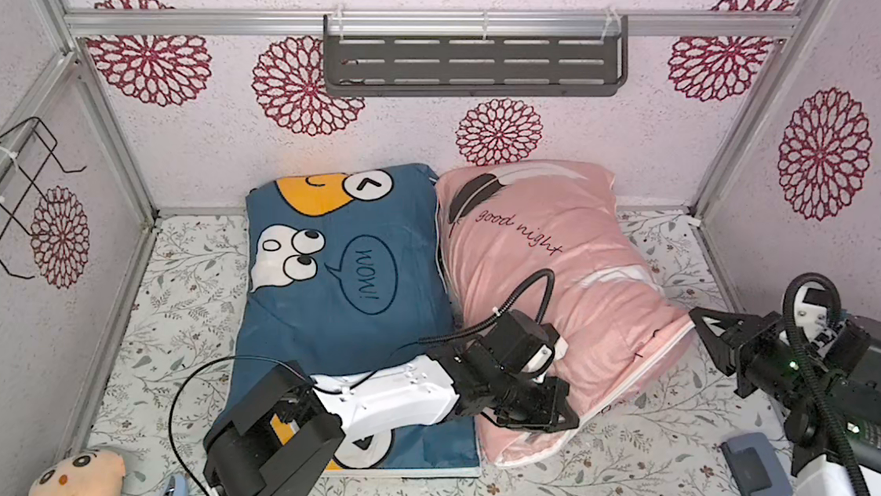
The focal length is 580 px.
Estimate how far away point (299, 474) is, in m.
0.494
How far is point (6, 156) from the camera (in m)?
0.790
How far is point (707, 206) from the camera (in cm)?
124.8
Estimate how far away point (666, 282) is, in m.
1.123
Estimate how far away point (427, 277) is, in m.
1.025
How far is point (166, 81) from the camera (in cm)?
104.4
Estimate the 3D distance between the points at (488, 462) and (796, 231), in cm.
66.7
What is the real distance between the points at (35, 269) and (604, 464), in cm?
93.2
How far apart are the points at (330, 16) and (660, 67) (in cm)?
58.4
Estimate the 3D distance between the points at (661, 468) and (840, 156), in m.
0.556
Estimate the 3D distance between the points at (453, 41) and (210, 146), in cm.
51.2
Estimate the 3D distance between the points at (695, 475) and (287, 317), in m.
0.687
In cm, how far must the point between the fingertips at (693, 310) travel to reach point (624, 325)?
9.1
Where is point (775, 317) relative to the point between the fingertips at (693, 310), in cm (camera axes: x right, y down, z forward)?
3.7, 0.0, -10.3
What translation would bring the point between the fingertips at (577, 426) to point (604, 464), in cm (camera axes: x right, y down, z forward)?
6.4, 7.8, 7.3
